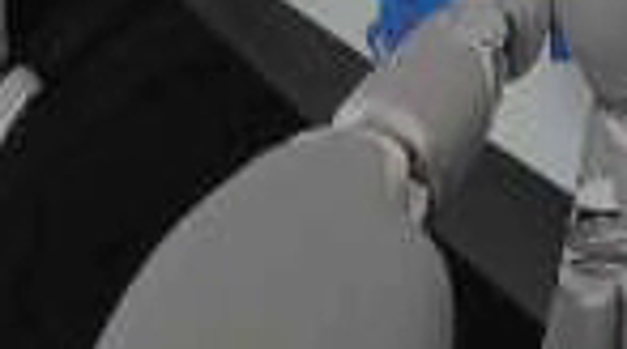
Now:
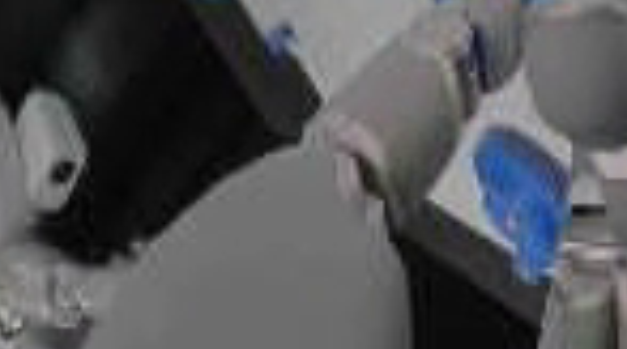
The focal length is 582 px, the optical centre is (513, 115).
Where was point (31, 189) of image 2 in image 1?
out of view
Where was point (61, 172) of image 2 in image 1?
out of view
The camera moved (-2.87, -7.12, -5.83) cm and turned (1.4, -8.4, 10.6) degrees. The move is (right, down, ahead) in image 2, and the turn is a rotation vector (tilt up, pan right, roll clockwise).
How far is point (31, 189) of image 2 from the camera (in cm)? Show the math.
In image 1: out of view, so can't triangulate
Depth ≈ 26.9 cm
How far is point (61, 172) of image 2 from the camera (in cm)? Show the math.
In image 1: out of view, so can't triangulate
Depth ≈ 28.9 cm
